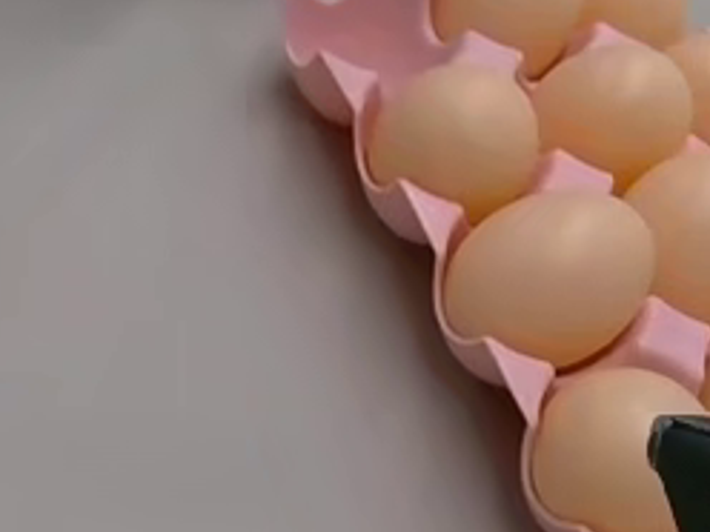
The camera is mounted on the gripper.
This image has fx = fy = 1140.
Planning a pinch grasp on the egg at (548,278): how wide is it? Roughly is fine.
4cm.
